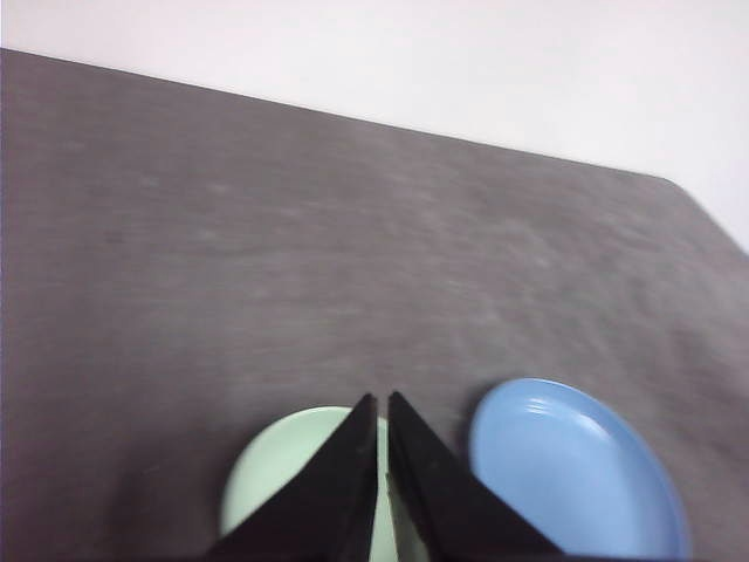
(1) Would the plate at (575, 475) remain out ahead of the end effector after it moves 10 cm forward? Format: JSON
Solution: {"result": true}
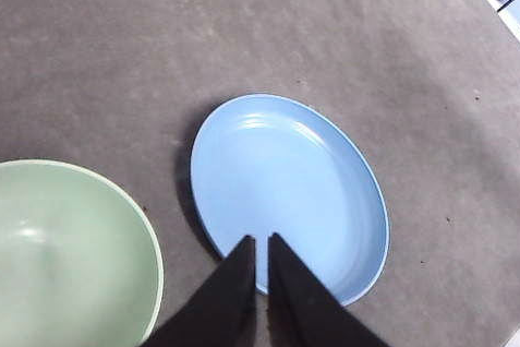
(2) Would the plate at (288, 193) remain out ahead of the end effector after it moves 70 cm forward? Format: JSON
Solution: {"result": false}
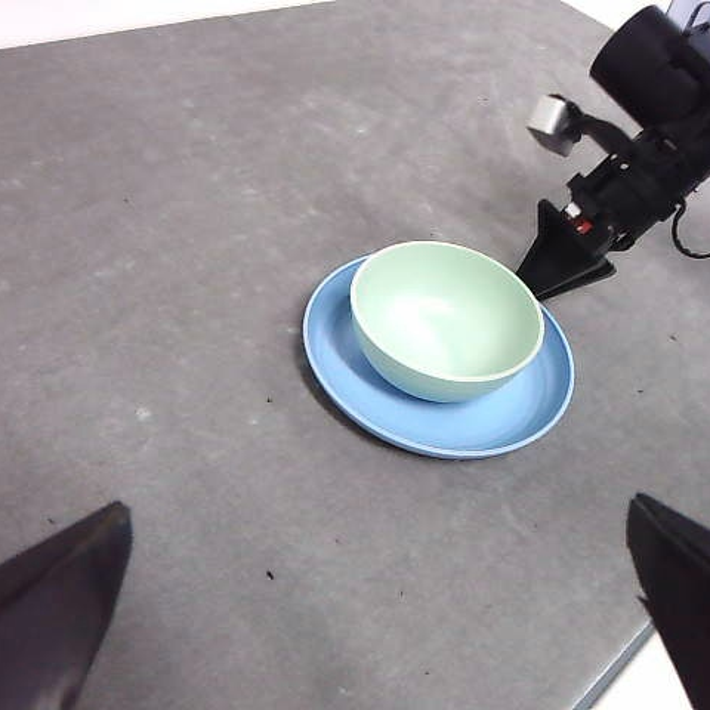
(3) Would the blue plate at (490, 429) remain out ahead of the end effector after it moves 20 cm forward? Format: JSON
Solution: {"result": true}
